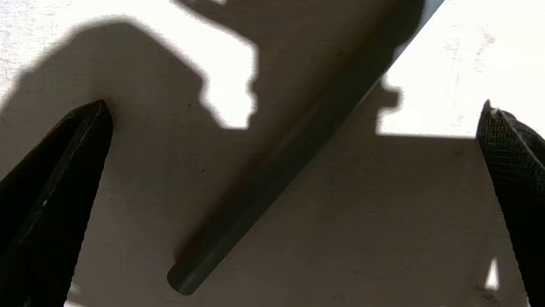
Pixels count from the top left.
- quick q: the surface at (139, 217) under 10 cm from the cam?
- no
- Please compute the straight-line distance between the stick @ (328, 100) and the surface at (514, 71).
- About 4.5 cm apart.
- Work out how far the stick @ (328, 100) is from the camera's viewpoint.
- 11.6 cm.
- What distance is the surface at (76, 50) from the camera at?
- Maybe 11.4 cm.
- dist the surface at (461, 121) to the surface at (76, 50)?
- 9.6 cm
